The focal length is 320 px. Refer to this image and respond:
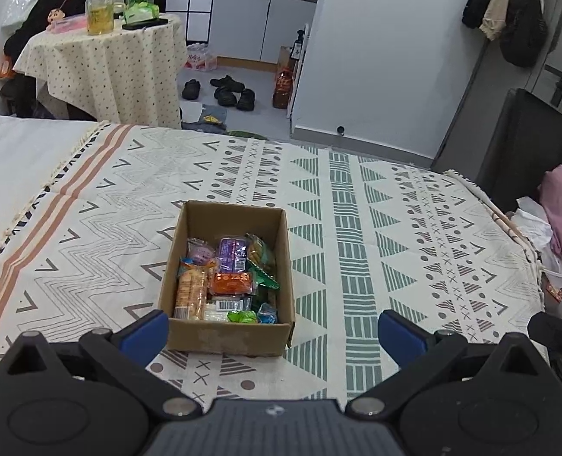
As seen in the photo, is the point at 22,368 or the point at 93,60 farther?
the point at 93,60

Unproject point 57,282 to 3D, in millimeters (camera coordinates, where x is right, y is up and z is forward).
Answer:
(-346, -83, 406)

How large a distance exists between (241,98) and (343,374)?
73.00 inches

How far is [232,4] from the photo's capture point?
7.136 ft

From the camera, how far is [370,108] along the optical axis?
1.657 metres

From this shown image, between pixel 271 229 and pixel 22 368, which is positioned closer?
pixel 22 368

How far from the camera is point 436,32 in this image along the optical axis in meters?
1.291

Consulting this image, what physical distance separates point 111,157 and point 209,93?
1.585m

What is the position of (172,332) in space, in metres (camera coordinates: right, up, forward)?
(-0.120, -0.116, 0.329)

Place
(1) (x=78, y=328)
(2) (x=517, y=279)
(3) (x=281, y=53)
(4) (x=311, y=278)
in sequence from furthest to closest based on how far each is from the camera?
1. (3) (x=281, y=53)
2. (2) (x=517, y=279)
3. (4) (x=311, y=278)
4. (1) (x=78, y=328)

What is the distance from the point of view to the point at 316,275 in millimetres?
516

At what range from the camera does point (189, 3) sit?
2520 millimetres

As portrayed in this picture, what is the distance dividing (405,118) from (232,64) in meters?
1.633

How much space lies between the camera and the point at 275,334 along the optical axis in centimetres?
34.2

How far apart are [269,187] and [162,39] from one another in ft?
2.014

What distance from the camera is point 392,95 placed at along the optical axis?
158.5 centimetres

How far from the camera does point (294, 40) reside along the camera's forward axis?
2.378 meters

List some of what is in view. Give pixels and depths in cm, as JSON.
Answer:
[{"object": "black chair", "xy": [528, 147], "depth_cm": 72.2}, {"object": "open cardboard box", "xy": [230, 338], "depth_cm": 34.5}, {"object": "patterned bedspread", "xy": [364, 216], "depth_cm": 65.5}, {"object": "biscuit sleeve", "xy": [190, 293], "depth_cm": 37.6}, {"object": "purple pack", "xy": [232, 254], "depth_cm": 46.5}, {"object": "orange pack", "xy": [232, 283], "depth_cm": 41.0}]
